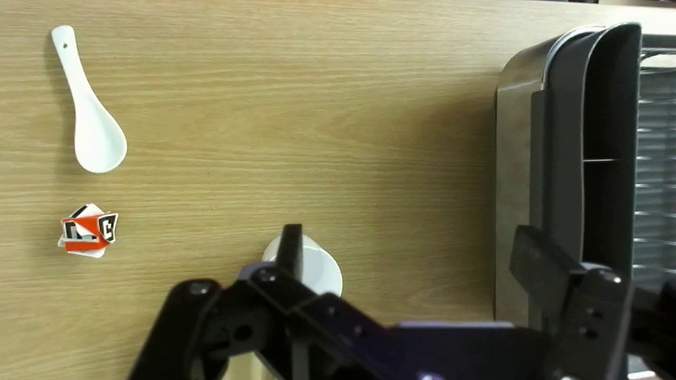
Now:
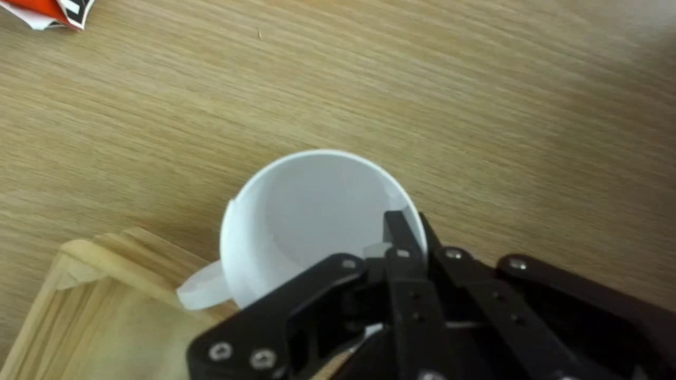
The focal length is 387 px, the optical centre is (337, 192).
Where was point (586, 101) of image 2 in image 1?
[385, 182]
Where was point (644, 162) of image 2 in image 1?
[420, 200]
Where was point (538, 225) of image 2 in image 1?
[383, 248]
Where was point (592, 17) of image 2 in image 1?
[375, 141]
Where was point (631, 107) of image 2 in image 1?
[406, 177]
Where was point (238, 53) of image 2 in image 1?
[205, 221]
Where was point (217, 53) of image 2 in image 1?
[193, 225]
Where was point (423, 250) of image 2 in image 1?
on the gripper
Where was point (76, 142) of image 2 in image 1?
[133, 299]
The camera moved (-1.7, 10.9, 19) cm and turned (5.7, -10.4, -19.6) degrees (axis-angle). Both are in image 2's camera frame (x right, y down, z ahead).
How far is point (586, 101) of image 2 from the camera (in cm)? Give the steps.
Match in image 1: (385, 182)
Lens distortion: small
With the camera's turn undone = (385, 182) rotated by (-5.7, 10.4, 19.6) degrees = (452, 250)
Parallax in y = 250 - 101 = 149 px
Pixels from centre = 250 - 192 = 58 px
Depth = (focal length * move down - pixels from centre * move ahead) / parallax = (387 * 10.9 - 58 * 19) / 149 = (4218.3 - 1102) / 149 = 3116.3 / 149 = 20.9 cm
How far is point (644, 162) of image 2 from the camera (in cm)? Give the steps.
Match in image 1: (420, 200)
Lens distortion: small
With the camera's turn undone = (420, 200) rotated by (-5.7, 10.4, 19.6) degrees = (482, 281)
Parallax in x = 482 - 644 = -162 px
Pixels from centre = 482 - 337 = 145 px
Depth = (focal length * move right - pixels from centre * move ahead) / parallax = (387 * (-1.7) - 145 * 19) / (-162) = (-657.9 - 2755) / (-162) = -3412.9 / (-162) = 21.1 cm
